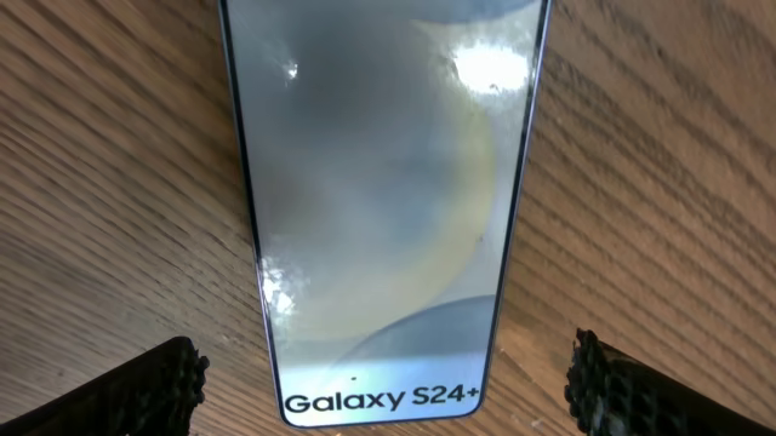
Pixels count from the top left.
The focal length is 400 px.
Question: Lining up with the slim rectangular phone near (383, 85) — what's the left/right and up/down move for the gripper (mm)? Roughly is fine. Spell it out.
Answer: Left by zero millimetres, up by fifty-nine millimetres

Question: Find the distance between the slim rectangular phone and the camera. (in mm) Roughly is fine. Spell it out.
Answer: Ninety-seven millimetres

